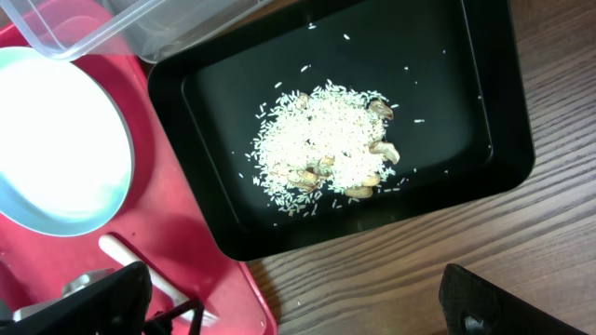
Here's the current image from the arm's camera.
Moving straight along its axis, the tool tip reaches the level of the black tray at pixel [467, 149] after 18 cm.
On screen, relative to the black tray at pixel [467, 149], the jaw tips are lower.
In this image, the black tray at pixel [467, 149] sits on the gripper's right.
